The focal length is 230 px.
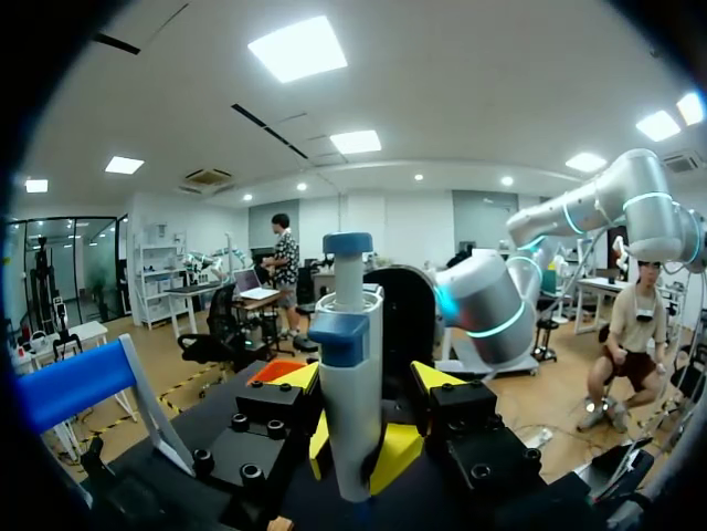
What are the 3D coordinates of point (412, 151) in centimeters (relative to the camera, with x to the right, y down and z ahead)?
(72.0, -191.1, 314.8)

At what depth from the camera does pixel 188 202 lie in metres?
3.871

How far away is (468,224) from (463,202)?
0.506 m

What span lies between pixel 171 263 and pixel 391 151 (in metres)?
4.656

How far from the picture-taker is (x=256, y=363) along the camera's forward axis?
72.2 cm

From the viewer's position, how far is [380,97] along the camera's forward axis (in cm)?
179.0

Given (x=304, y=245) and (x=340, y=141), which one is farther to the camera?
(x=304, y=245)

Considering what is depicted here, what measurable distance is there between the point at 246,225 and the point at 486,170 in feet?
20.172

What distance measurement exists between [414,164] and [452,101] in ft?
5.604

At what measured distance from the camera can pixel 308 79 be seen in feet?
4.644

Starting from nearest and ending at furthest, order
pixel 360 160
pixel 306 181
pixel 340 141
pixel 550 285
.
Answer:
pixel 550 285, pixel 340 141, pixel 360 160, pixel 306 181

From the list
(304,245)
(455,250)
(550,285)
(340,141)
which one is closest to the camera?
(550,285)

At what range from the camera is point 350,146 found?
287.6cm

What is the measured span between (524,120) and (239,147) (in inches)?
139.94

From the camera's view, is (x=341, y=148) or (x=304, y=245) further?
(x=304, y=245)

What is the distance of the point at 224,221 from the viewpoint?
16.865 ft

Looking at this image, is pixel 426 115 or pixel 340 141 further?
pixel 340 141

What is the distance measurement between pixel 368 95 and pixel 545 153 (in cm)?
274.8

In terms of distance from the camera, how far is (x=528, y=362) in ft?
5.708

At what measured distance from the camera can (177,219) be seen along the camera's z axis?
361.9 centimetres

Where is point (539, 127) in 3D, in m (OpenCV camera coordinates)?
(2.081, -1.780, 1.775)

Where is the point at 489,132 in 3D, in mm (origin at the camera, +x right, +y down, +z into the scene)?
(1578, -1831, 2244)

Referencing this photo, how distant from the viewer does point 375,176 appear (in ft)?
13.477
